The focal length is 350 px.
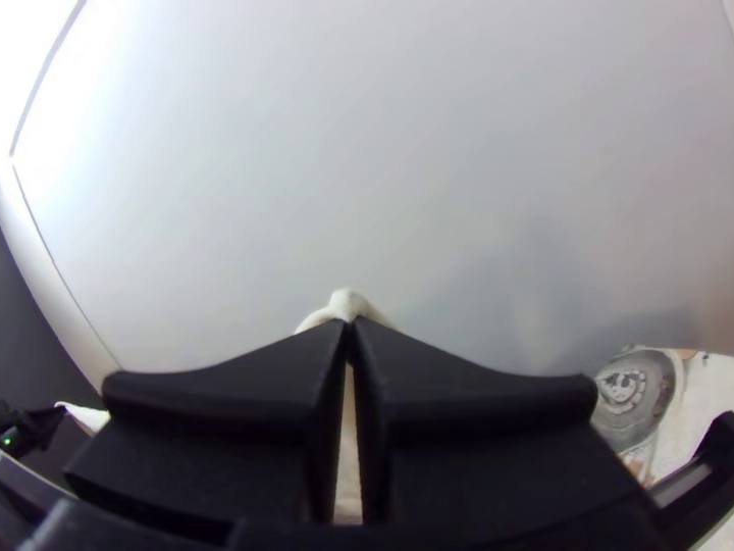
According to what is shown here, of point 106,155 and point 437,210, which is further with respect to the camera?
point 106,155

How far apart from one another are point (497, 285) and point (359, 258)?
233mm

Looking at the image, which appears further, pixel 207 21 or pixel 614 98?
pixel 207 21

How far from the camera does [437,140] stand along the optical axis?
0.46 metres

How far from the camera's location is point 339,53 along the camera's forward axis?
427mm

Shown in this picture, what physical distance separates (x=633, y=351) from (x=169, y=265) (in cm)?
86.9

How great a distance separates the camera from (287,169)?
1.747 ft

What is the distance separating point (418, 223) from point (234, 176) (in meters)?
0.32

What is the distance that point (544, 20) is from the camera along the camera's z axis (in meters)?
0.34

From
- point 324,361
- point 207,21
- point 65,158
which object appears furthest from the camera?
point 65,158

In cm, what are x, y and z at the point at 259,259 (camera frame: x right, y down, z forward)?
(-19.9, -2.7, 62.8)

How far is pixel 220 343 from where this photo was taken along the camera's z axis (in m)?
0.77

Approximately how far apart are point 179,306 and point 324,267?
16.24 inches

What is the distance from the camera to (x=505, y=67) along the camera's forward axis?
39.0cm

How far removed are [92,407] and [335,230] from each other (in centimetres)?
163.6

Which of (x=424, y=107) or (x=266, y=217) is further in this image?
(x=266, y=217)

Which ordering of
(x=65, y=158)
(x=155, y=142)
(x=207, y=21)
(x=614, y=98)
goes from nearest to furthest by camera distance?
(x=614, y=98) < (x=207, y=21) < (x=155, y=142) < (x=65, y=158)

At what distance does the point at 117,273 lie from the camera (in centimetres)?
77.4

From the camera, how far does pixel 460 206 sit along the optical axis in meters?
0.50

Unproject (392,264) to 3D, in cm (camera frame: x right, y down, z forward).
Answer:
(4.2, -1.7, 57.0)

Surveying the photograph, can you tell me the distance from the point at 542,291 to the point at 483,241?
0.14 meters

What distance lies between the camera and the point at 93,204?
0.69 m

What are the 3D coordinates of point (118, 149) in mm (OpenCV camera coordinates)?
(-545, -260, 589)
